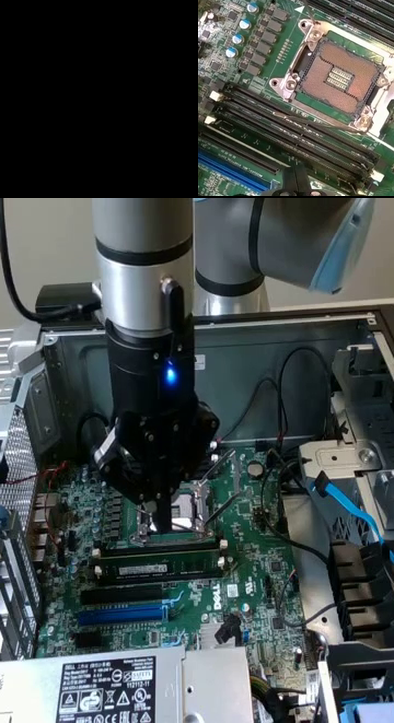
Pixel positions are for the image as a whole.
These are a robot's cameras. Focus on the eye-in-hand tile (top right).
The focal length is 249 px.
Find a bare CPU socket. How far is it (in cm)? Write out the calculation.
Pixel: (339, 77)
Opposite edges: (310, 63), (369, 93)
Span in pixels = √((369 − 310)² + (93 − 63)²) = 66 px
Physical span ≈ 5.7 cm
Distance = focal length × physical span / span in pixels = 249 × 5.7 / 66 = 21.5 cm
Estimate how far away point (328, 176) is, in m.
0.207
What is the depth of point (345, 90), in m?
0.212
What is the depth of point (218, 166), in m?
0.216
